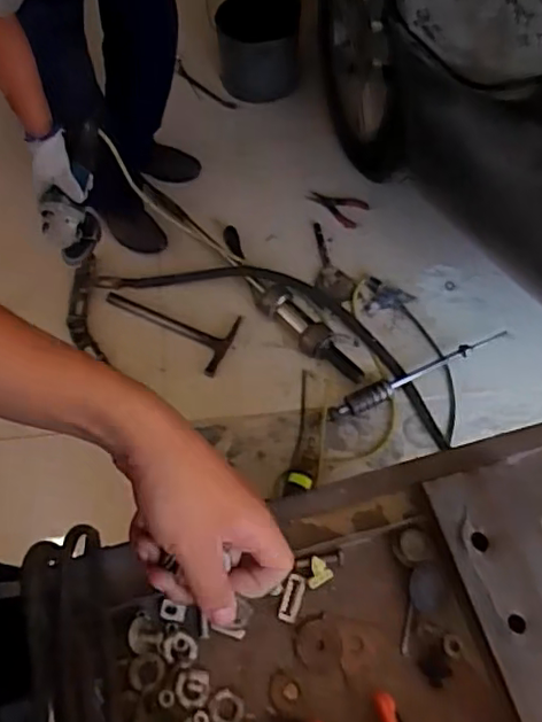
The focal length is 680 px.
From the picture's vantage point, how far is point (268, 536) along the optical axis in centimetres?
39.9

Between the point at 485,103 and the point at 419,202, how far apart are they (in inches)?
24.44

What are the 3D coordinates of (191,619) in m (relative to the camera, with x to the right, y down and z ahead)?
(-0.054, 0.169, 0.466)

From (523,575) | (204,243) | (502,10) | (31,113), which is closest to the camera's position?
(523,575)

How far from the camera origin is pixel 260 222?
1.719 m

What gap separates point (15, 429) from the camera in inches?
56.98

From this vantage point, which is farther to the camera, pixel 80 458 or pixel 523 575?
pixel 80 458

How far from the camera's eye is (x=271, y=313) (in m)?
1.556

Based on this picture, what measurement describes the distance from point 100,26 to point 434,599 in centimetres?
132.6

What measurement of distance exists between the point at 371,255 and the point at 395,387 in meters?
0.357

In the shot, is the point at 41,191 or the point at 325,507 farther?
the point at 41,191

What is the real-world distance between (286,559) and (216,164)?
1.519 metres

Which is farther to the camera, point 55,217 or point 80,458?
point 80,458

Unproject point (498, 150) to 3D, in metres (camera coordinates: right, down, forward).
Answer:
(0.347, -0.324, 1.053)

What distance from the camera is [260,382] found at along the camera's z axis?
1561 mm

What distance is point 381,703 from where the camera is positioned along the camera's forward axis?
0.430 metres

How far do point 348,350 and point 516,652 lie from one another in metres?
1.106

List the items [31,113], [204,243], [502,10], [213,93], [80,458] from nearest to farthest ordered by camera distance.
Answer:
[502,10] → [31,113] → [80,458] → [204,243] → [213,93]

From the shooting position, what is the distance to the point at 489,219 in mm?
1229

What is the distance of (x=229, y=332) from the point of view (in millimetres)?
1560

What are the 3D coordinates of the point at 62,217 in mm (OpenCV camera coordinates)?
(-379, -261, 1194)

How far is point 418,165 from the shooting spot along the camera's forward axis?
135.4 centimetres

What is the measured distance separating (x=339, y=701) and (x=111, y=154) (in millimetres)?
1154
